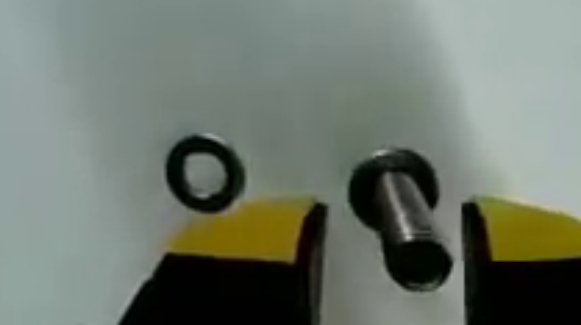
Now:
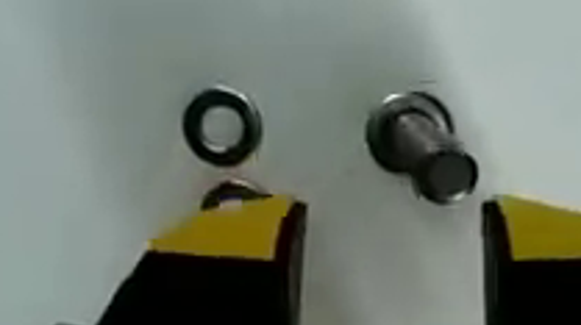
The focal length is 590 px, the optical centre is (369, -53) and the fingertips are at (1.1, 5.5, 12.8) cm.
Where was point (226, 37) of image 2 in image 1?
[218, 59]
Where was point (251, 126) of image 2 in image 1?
[234, 173]
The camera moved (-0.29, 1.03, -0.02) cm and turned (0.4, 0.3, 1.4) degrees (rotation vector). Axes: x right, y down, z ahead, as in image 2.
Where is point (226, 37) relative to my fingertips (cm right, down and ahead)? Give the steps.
Match in image 1: (218, 59)
Lens distortion: too large to triangulate
Depth ≈ 14.1 cm
Right of the camera = (x - centre x) · depth / focal length = (226 - 369) · 14.1 / 590 = -3.4 cm
Down from the camera = (y - centre y) · depth / focal length = (37 - (-53)) · 14.1 / 590 = 2.2 cm
Offset = (right, down, depth) - fingertips = (-3.4, 2.2, 14.1) - (1.1, 5.5, 12.8) = (-4.5, -3.3, 1.3) cm
Would closing now pinch that exact spot? no
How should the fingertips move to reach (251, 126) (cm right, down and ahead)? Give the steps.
Match in image 1: (234, 173)
Lens distortion: too large to triangulate
Depth ≈ 13.6 cm
Right of the camera ≈ -2.9 cm
Down from the camera ≈ 4.3 cm
Offset = (right, down, depth) - fingertips = (-2.9, 4.3, 13.6) - (1.1, 5.5, 12.8) = (-4.0, -1.2, 0.8) cm
Would closing now pinch that exact spot? maybe
